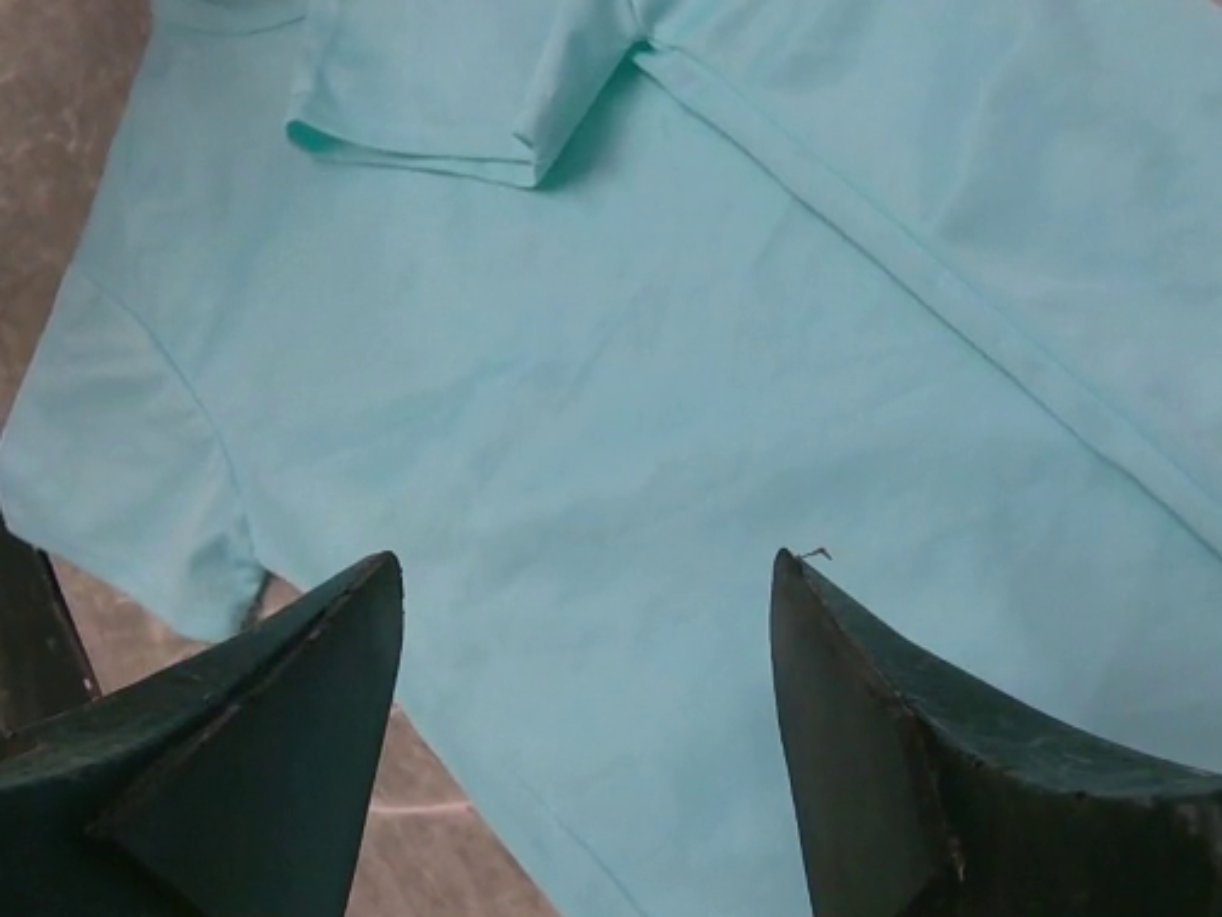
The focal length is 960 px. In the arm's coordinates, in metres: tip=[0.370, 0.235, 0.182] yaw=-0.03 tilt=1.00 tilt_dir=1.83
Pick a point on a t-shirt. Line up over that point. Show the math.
T-shirt: pixel (600, 369)
Going straight down, the gripper lands at: (818, 550)
Offset right in the picture ≈ -0.075 m
Offset up in the picture ≈ 0.062 m
Picture right, in the arm's axes = (cos(yaw), sin(yaw)) = (cos(-0.03), sin(-0.03)) = (1.000, -0.030)
Picture up, in the arm's axes = (-sin(yaw), cos(yaw)) = (0.030, 1.000)
Move = offset right * picture right + offset up * picture up = -0.075 * (1.000, -0.030) + 0.062 * (0.030, 1.000) = (-0.073, 0.064) m
New position = tip + move = (0.370, 0.235) + (-0.073, 0.064) = (0.297, 0.299) m
Distance to move = sqrt((-0.073)^2 + 0.064^2) = 0.097 m
Already lined up (within 0.02 m)? 0.097 >= 0.02, so no
